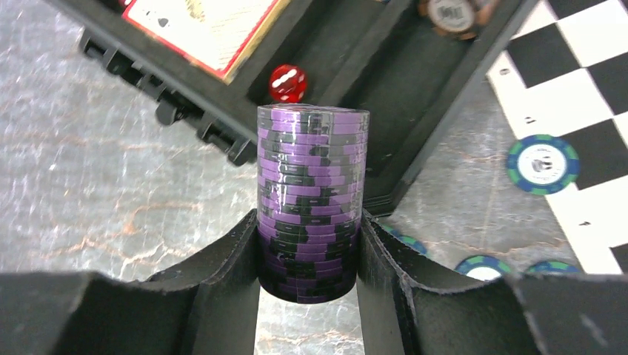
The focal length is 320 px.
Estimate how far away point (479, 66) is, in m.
0.169
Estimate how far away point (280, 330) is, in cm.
23.2
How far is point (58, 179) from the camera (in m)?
0.294
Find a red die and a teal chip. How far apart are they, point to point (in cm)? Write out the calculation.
Red die: at (289, 80), depth ≈ 19.2 cm
Teal chip: at (541, 160), depth ≈ 20.6 cm
Offset in the image plane ≈ 16.9 cm
Depth offset = 20.6 − 19.2 = 1.4 cm
Total distance = √(offset in the image plane² + depth offset²) = √(16.9² + 1.4²) = 17.0 cm
